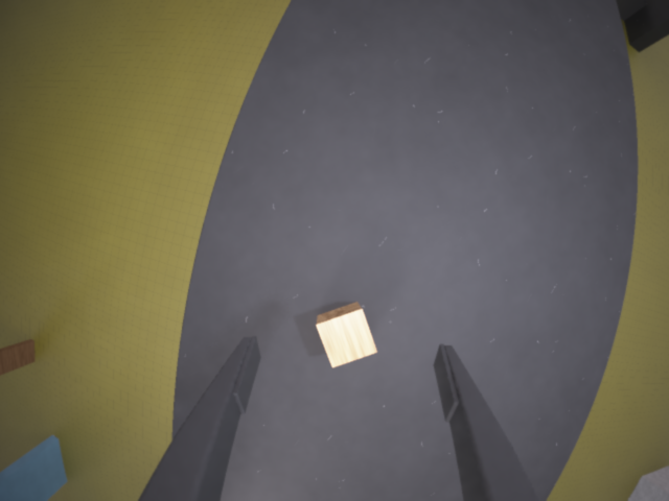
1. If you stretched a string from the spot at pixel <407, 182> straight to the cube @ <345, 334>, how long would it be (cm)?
approx 16 cm
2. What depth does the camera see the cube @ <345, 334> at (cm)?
I'd estimate 26 cm.
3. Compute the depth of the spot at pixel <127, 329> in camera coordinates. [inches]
46 in, roughly.
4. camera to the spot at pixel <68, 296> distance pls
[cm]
Looks like 117 cm.
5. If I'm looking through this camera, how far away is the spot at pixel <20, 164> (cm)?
It's 116 cm away.
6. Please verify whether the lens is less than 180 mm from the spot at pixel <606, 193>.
no
